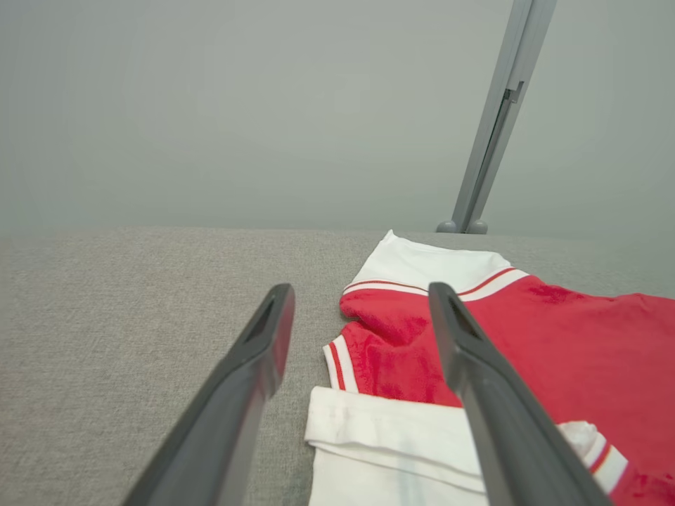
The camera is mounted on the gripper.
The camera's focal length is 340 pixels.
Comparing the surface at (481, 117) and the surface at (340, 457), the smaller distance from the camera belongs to the surface at (340, 457).
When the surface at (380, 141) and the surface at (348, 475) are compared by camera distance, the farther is the surface at (380, 141).
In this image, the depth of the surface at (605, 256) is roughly 35.7 cm.
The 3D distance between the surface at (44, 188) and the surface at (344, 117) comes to 50.6 cm.
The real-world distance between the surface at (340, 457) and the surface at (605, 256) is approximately 37.2 cm.
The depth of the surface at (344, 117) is 56.2 cm.
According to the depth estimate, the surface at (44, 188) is 59.8 cm from the camera.
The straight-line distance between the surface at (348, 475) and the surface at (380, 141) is 52.9 cm.
